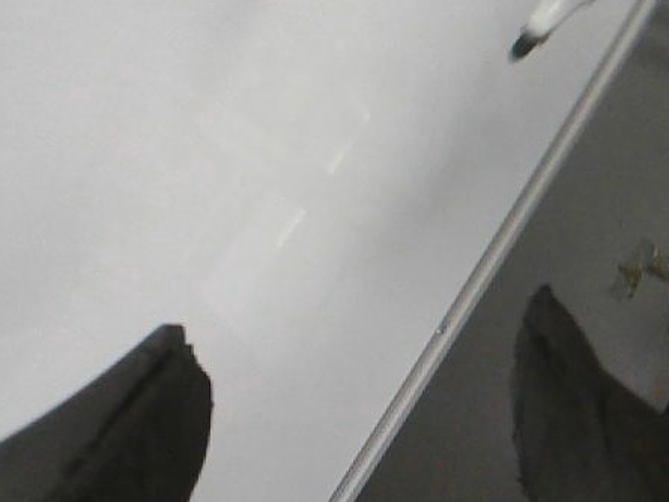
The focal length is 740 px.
Question: How far is the spot at (221, 229) from where the picture was taken? (Unit: millimetres)
Answer: 346 mm

Question: depth from camera for the spot at (387, 403)
(Unit: millimetres)
Answer: 438 mm

Question: What's the length of the vector from the spot at (600, 51) to the spot at (348, 316)? (Unit: millimetres)
Answer: 229 mm

Question: the depth at the spot at (348, 316)? (Unit: millimetres)
Answer: 401 mm

